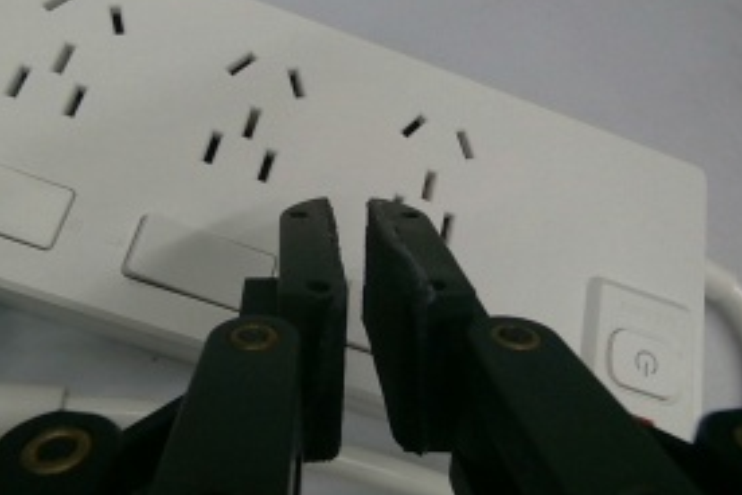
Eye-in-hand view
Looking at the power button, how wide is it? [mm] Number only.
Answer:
12
